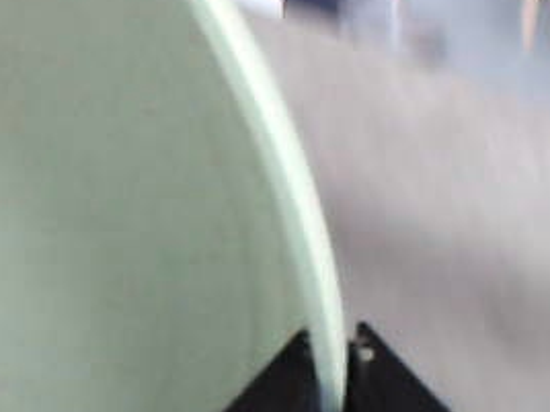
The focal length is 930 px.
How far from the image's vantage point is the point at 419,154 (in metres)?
0.729

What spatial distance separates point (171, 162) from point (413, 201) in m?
0.537

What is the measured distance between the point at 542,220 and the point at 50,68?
568mm

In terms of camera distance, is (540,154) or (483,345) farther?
(540,154)

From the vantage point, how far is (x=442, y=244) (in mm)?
632

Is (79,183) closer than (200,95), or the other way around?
(200,95)

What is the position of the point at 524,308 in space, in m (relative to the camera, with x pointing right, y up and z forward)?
(0.158, -0.065, 0.586)

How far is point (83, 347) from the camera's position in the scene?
0.176 metres

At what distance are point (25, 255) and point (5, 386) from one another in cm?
2.8

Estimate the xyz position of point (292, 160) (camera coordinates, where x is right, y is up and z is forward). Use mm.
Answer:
(2, 6, 115)

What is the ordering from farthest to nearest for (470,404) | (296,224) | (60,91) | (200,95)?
(470,404), (60,91), (200,95), (296,224)

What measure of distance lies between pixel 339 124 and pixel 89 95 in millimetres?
608

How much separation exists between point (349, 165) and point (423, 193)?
0.061 m

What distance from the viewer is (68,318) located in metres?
0.176

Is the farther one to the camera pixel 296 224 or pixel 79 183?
pixel 79 183

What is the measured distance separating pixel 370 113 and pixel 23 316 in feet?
2.011

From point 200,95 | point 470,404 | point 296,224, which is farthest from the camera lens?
point 470,404

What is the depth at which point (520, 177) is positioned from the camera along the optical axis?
71.8 cm

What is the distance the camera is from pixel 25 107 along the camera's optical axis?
16.2cm

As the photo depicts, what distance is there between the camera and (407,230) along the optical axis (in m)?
0.641

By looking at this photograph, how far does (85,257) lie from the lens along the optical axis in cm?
16.9

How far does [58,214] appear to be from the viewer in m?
0.169

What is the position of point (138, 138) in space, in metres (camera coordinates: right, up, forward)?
(-0.022, 0.011, 0.149)
